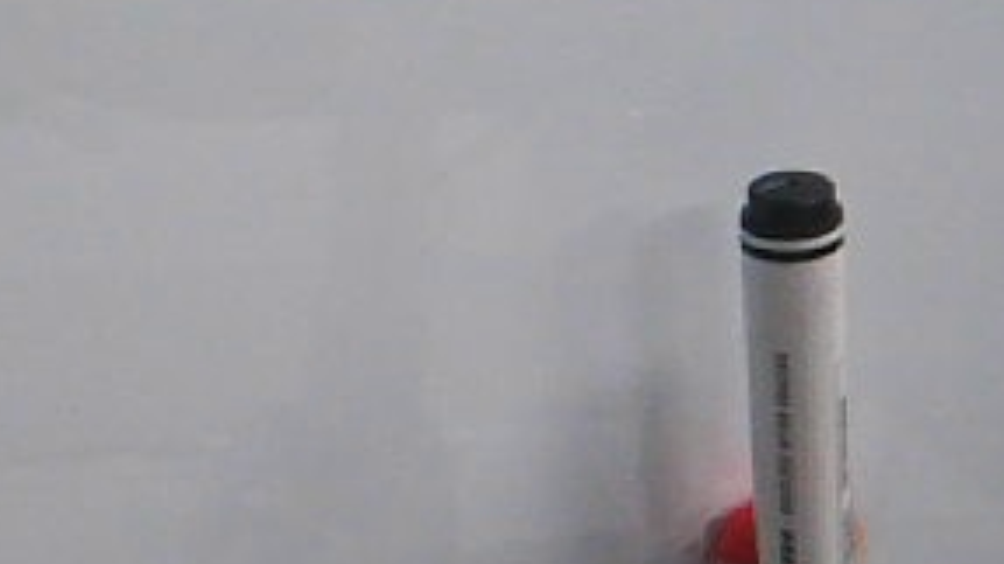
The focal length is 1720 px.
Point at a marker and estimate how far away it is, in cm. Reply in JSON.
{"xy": [788, 225], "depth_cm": 24.4}
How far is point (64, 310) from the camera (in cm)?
23.6
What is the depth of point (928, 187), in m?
0.286
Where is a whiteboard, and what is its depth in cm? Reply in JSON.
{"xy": [57, 68], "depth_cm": 22.5}
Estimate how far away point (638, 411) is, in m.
0.280
